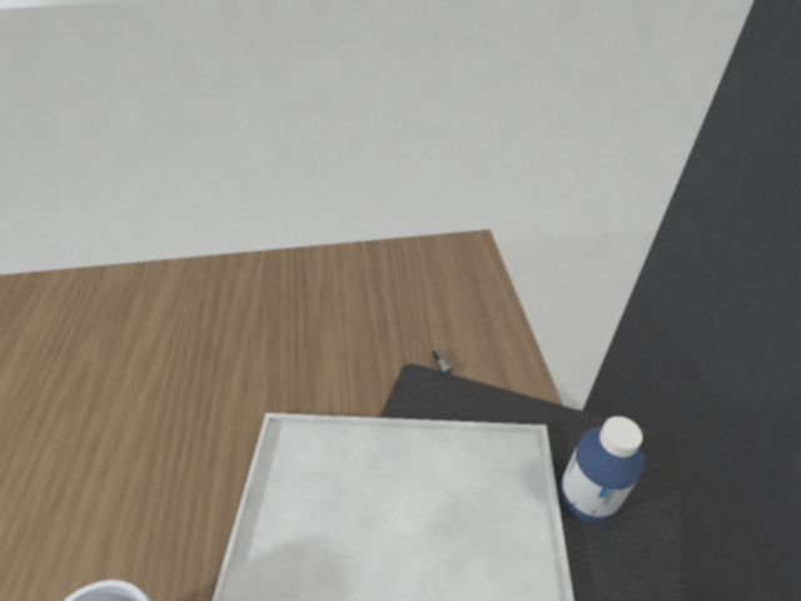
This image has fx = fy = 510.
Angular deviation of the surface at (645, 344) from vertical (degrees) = 0
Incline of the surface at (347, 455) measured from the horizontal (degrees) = 0
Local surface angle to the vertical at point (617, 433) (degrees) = 90
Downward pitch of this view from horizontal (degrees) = 45
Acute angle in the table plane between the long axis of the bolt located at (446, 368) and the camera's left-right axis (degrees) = 64
